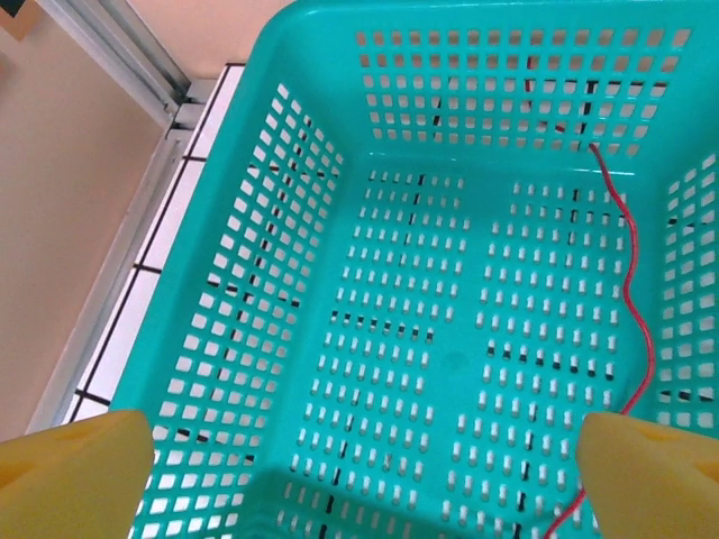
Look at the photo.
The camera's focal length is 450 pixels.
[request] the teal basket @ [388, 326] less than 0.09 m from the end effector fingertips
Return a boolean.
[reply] false
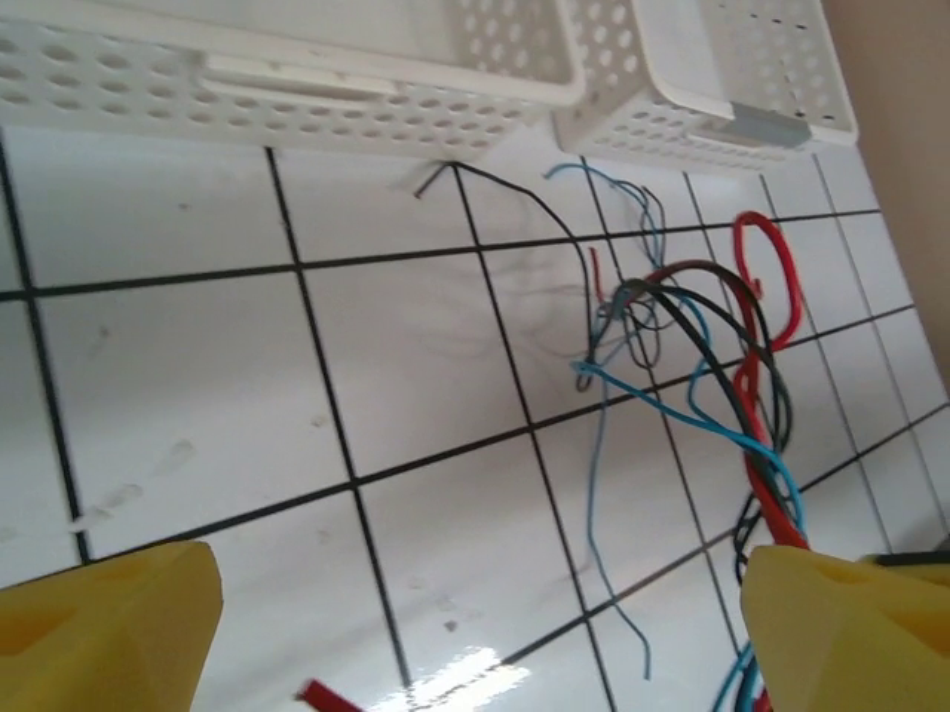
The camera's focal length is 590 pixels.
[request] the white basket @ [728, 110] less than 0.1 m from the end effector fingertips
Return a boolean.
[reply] false
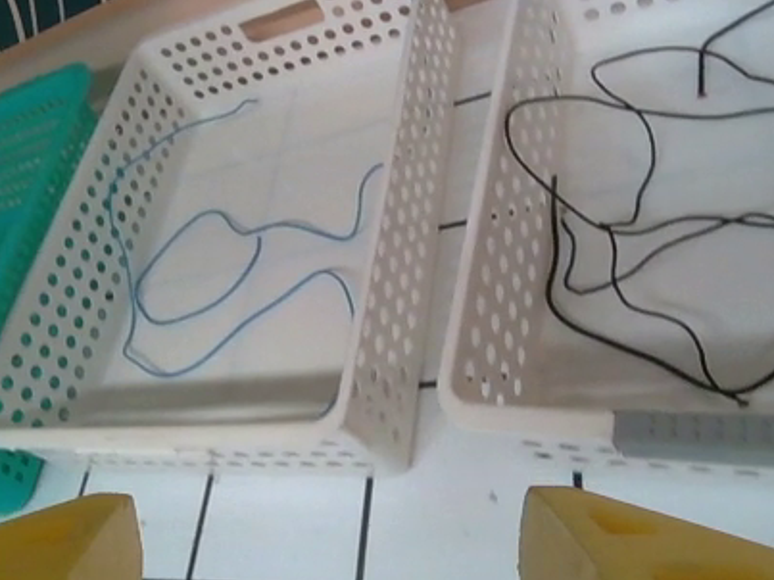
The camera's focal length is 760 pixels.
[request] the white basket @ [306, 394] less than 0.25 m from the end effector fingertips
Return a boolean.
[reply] false
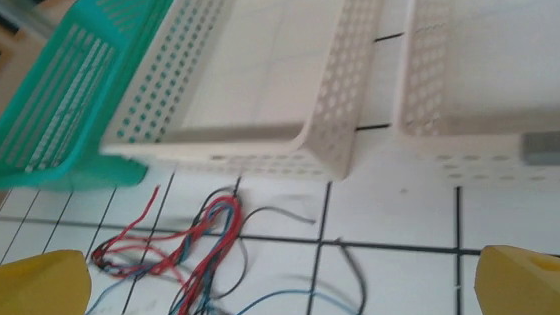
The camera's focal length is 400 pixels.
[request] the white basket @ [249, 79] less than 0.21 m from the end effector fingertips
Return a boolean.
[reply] false
